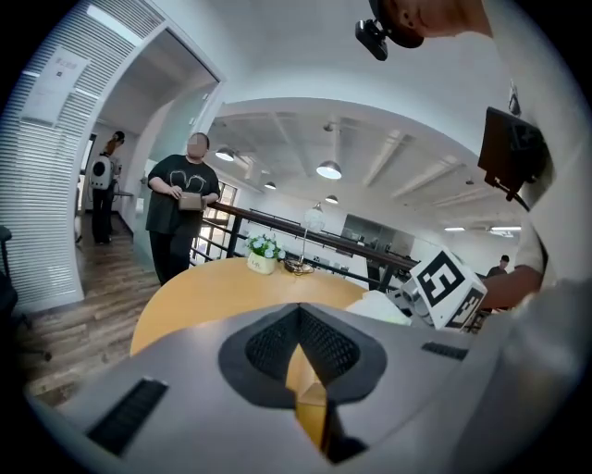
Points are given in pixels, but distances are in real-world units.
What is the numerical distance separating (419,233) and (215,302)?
708.1 centimetres

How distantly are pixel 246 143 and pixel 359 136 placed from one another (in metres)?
3.437

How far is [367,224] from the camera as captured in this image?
18.333 feet

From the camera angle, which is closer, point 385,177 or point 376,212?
point 385,177

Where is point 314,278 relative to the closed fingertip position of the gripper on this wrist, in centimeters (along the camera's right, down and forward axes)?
(8.1, 15.7, 59.0)

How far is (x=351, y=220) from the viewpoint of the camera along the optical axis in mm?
5752

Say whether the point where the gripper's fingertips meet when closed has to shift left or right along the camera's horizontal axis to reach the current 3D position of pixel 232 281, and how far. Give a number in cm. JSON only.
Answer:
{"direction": "left", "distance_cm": 22.8}

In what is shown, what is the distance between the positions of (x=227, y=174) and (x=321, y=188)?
12.207ft

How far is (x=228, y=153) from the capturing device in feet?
9.355

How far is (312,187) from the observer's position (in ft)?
18.635

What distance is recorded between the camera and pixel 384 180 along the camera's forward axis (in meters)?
4.371

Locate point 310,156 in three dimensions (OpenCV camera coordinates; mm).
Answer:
(432, -2583, 4096)

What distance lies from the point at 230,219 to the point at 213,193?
4.670 metres

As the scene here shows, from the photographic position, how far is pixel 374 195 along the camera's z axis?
204.24 inches

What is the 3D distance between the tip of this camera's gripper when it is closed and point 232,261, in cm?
56.8

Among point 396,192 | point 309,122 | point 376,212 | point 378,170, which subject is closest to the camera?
point 309,122

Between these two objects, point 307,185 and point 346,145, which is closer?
point 346,145

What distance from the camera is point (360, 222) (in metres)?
5.667

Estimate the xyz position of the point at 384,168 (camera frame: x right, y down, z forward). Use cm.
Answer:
(275.9, -216.7, 372.9)

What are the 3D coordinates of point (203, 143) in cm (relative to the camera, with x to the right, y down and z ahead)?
(-77.2, -78.0, 89.3)

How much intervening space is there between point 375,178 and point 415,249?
11.688 ft

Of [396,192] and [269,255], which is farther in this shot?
[396,192]

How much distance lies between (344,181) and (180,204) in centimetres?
572.8

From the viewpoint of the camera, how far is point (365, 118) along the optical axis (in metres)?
0.877

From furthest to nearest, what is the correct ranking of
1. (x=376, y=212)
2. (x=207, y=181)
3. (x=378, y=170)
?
1. (x=376, y=212)
2. (x=378, y=170)
3. (x=207, y=181)

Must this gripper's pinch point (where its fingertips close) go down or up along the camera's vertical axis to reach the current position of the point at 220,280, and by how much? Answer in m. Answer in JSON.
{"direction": "down", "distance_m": 0.092}

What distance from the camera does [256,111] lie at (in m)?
1.145
